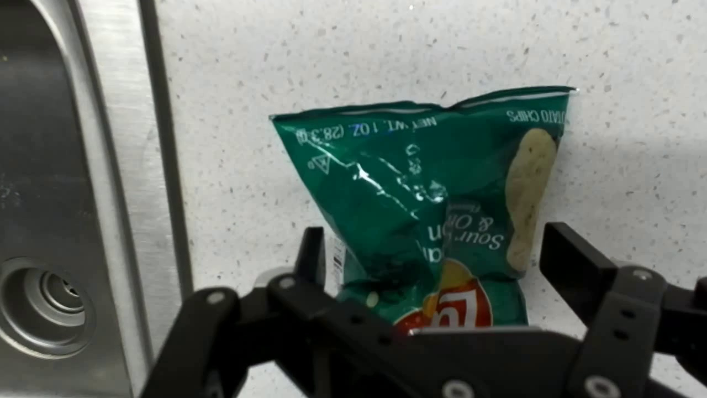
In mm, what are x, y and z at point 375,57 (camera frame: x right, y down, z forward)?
(8, -62, 184)

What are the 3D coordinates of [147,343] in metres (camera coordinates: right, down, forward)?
(-0.126, 0.089, 0.242)

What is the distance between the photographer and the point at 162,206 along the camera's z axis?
0.690ft

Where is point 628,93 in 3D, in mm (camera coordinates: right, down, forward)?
(123, -46, 183)

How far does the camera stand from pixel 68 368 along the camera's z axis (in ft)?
1.391

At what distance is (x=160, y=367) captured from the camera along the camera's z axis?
82 mm

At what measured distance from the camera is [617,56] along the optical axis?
0.178 m

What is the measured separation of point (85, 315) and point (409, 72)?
41.0 centimetres

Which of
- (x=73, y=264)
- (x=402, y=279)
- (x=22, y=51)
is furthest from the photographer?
(x=73, y=264)

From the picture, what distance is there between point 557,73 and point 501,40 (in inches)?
1.17

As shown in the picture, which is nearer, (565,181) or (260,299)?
(260,299)

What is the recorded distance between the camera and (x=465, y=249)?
16.7cm

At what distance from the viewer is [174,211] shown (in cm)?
21.2

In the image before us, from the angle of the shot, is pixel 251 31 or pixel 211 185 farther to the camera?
pixel 211 185

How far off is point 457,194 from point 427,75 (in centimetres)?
6.4

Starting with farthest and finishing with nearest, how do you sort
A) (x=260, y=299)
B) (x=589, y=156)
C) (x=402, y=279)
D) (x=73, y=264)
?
(x=73, y=264), (x=589, y=156), (x=402, y=279), (x=260, y=299)

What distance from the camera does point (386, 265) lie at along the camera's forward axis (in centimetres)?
16.7

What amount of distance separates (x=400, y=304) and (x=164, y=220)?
131 mm

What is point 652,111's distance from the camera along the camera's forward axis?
0.185 meters

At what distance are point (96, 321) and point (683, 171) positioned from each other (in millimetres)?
488

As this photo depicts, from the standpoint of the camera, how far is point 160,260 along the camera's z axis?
0.723ft

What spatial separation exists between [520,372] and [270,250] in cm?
15.9
